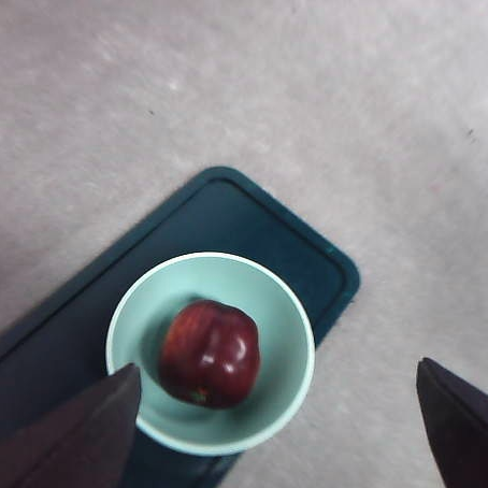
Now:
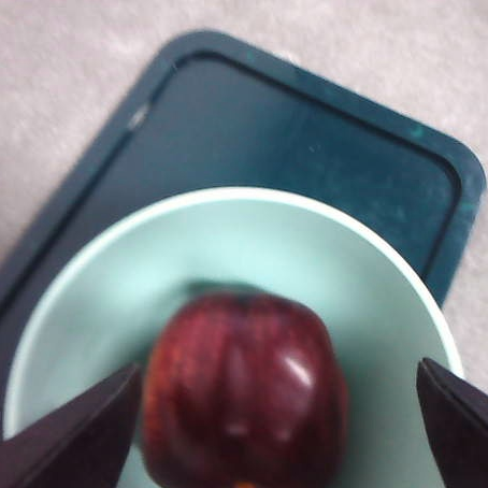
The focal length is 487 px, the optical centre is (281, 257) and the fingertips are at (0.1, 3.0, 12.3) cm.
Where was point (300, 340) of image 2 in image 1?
[245, 329]
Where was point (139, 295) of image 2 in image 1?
[168, 295]
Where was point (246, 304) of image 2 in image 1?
[223, 308]
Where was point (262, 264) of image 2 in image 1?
[232, 294]
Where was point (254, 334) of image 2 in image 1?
[224, 321]
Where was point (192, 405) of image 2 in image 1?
[192, 344]
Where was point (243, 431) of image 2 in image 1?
[211, 361]
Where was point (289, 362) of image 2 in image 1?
[238, 337]
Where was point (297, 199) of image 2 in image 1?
[258, 265]
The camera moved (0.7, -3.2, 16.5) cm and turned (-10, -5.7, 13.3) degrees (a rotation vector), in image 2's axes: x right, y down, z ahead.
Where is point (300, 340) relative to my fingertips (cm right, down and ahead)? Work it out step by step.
Same point in image 1: (245, 329)
Lens distortion: small
With the camera's turn undone = (245, 329) rotated by (10, 5.7, -13.3) degrees = (301, 245)
Parallax in y = 245 − 340 = -95 px
Pixels from centre = 245 − 257 = -12 px
Depth = (focal length × move down − pixels from centre × move ahead) / parallax = (487 × (-3.2) − (-12) × 16.5) / (-95) = (-1558.4 − (-198)) / (-95) = -1360.4 / (-95) = 14.3 cm
Right of the camera = (x − centre x) × depth / focal length = (300 − 281) × 14.3 / 487 = 0.6 cm
Down from the camera = (y − centre y) × depth / focal length = (340 − 257) × 14.3 / 487 = 2.4 cm
From the fingertips = (right, down, depth) − fingertips = (0.6, 2.4, 14.3) − (0.1, 3.0, 12.3) = (0.5, -0.6, 2.0) cm
Would closing now pinch that exact spot? no
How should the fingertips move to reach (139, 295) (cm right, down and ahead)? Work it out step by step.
Same point in image 1: (168, 295)
Lens distortion: small
With the camera's turn undone = (168, 295) rotated by (10, 5.7, -13.3) degrees = (220, 230)
Parallax in x = 220 − 139 = 81 px
Pixels from centre = 220 − 281 = -61 px
Depth = (focal length × move right − pixels from centre × move ahead) / parallax = (487 × 0.7 − (-61) × 16.5) / 81 = (340.9 − (-1006.5)) / 81 = 1347.4 / 81 = 16.6 cm
Right of the camera = (x − centre x) × depth / focal length = (139 − 281) × 16.6 / 487 = -4.8 cm
Down from the camera = (y − centre y) × depth / focal length = (295 − 257) × 16.6 / 487 = 1.3 cm
From the fingertips = (right, down, depth) − fingertips = (-4.8, 1.3, 16.6) − (0.1, 3.0, 12.3) = (-4.9, -1.7, 4.3) cm
Would closing now pinch that exact spot? no
